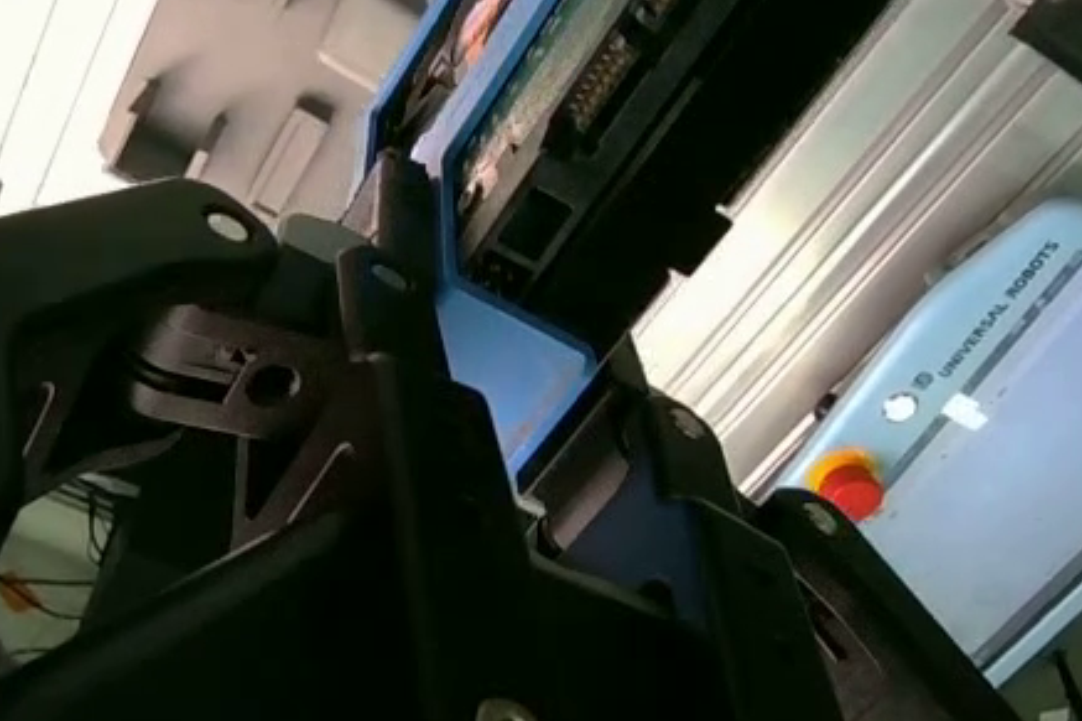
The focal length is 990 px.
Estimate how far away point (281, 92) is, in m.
0.437
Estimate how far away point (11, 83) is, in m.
0.447
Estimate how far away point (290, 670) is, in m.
0.072
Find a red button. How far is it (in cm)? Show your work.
Pixel: (850, 484)
Opposite edges: (831, 470), (879, 510)
Size in the image = √((879 - 831)² + (510 - 470)²) = 62 px
Physical size ≈ 3.1 cm
Depth = focal length · physical size / size in the image = 990 · 3.1 / 62 = 49.5 cm
